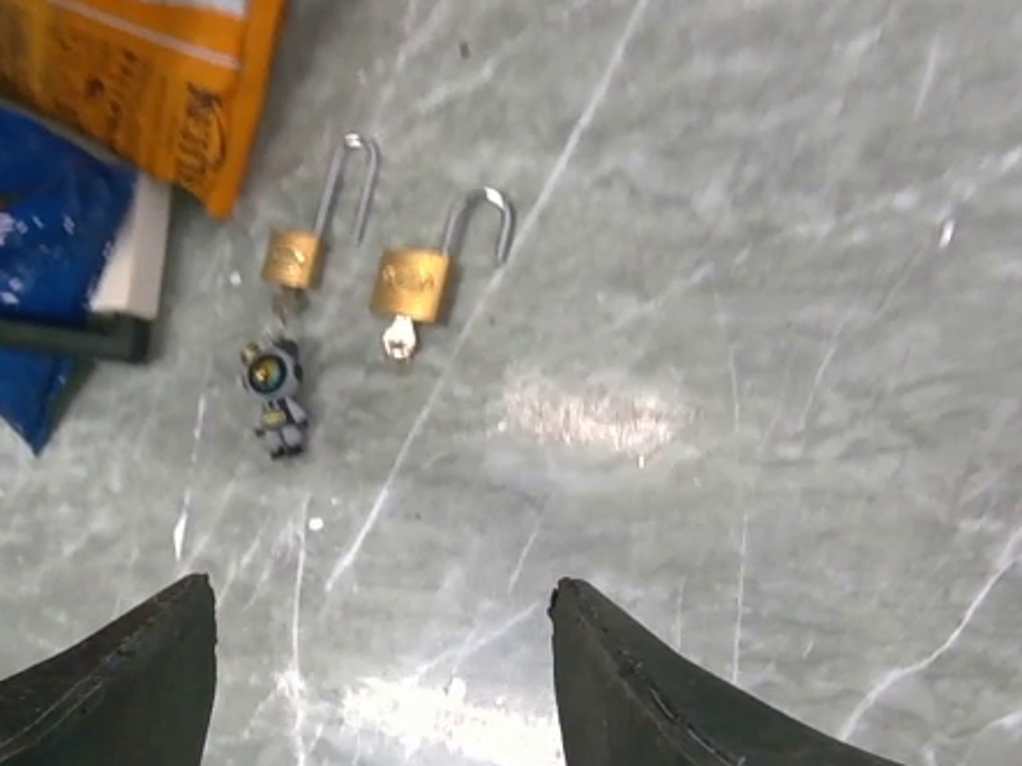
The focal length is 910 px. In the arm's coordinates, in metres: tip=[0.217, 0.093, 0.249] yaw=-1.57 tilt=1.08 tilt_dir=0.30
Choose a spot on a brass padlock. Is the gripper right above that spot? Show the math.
Brass padlock: at (409, 296)
Spot straight below the gripper: (701, 595)
Offset right in the image ≈ -0.124 m
Offset up in the image ≈ 0.137 m
Image right, in the arm's axes = (cos(yaw), sin(yaw)) = (cos(-1.57), sin(-1.57)) = (0.001, -1.000)
Image up, in the arm's axes = (-sin(yaw), cos(yaw)) = (1.000, 0.001)
Move = offset right × image right + offset up × image up = -0.124 × (0.001, -1.000) + 0.137 × (1.000, 0.001) = (0.137, 0.124) m
Goal = tip + move = (0.217, 0.093) + (0.137, 0.124) = (0.354, 0.217) m
Distance to move = √(0.137² + 0.124²) = 0.185 m
Lined up (within 0.02 m)? 0.185 ≥ 0.02, so no
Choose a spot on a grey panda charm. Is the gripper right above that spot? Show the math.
Grey panda charm: at (271, 365)
Spot straight below the gripper: (701, 595)
Offset right in the image ≈ -0.196 m
Offset up in the image ≈ 0.110 m
Image right, in the arm's axes = (cos(yaw), sin(yaw)) = (cos(-1.57), sin(-1.57)) = (0.001, -1.000)
Image up, in the arm's axes = (-sin(yaw), cos(yaw)) = (1.000, 0.001)
Move = offset right × image right + offset up × image up = -0.196 × (0.001, -1.000) + 0.110 × (1.000, 0.001) = (0.110, 0.196) m
Goal = tip + move = (0.217, 0.093) + (0.110, 0.196) = (0.327, 0.289) m
Distance to move = √(0.110² + 0.196²) = 0.225 m
Lined up (within 0.02 m)? 0.225 ≥ 0.02, so no
